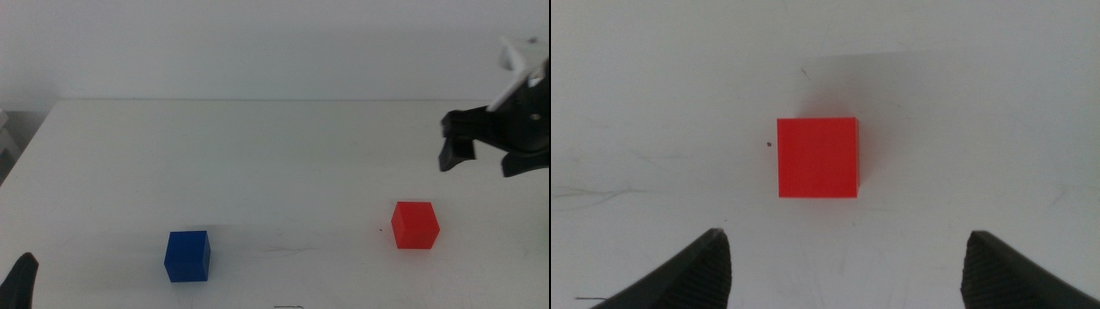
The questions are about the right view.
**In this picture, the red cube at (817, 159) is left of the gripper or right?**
left

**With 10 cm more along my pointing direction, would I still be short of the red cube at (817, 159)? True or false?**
true

